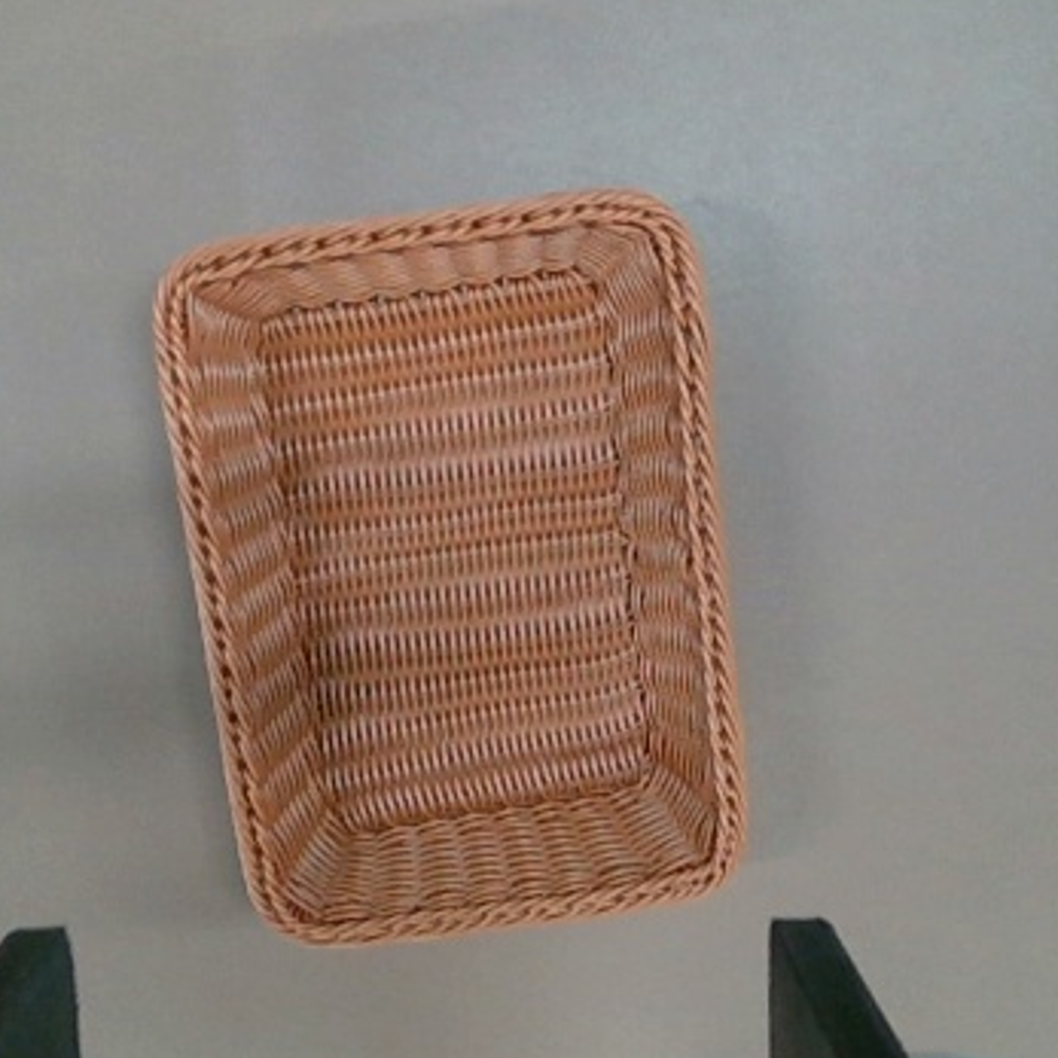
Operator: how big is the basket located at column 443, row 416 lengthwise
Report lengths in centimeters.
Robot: 34.1 cm
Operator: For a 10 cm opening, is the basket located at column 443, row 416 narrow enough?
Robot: no
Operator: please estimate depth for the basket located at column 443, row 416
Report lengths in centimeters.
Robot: 58.7 cm
